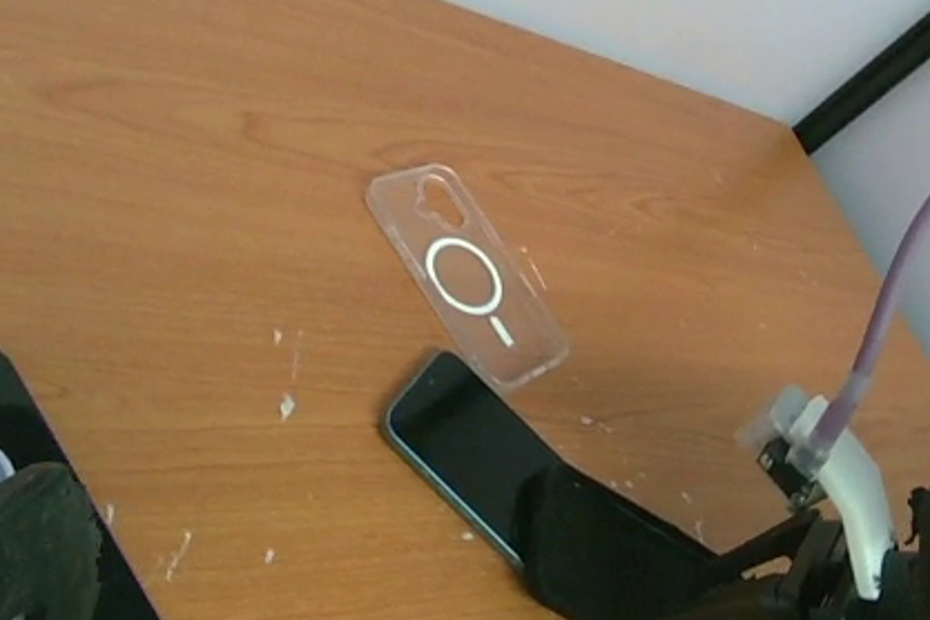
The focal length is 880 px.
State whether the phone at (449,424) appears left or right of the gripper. Left
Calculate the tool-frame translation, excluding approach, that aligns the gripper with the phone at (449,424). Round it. Left by 0.03 meters, then down by 0.22 meters
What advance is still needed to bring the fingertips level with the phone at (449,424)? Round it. 0.29 meters
